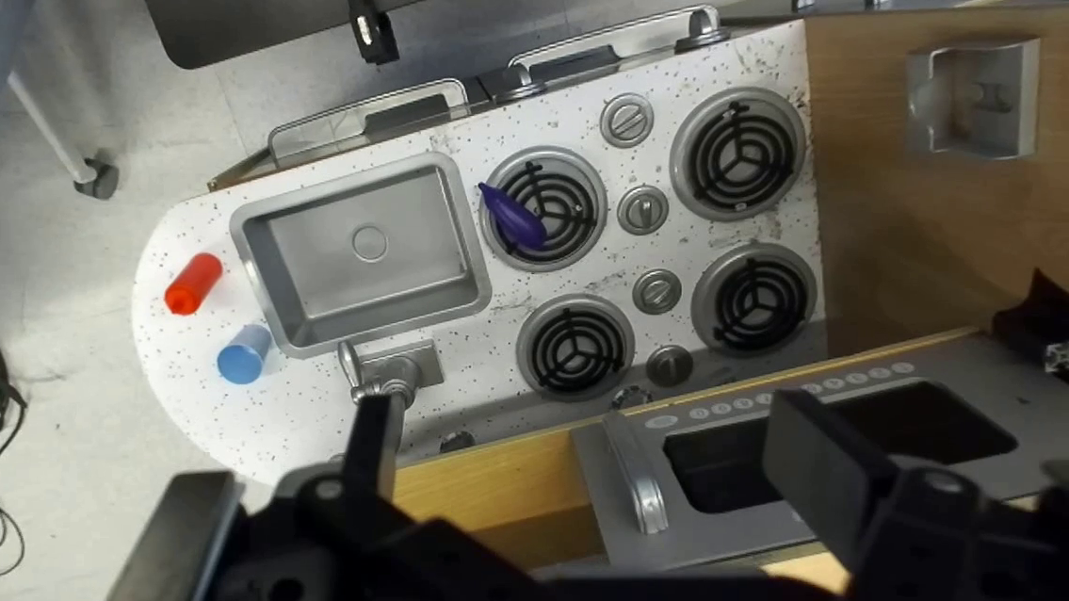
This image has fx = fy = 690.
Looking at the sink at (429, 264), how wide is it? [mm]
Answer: 176 mm
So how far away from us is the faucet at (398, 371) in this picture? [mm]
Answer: 752 mm
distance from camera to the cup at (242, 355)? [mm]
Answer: 706 mm
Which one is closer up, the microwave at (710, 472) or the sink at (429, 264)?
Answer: the microwave
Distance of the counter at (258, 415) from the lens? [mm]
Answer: 808 mm
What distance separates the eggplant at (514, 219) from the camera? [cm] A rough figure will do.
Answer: 71 cm
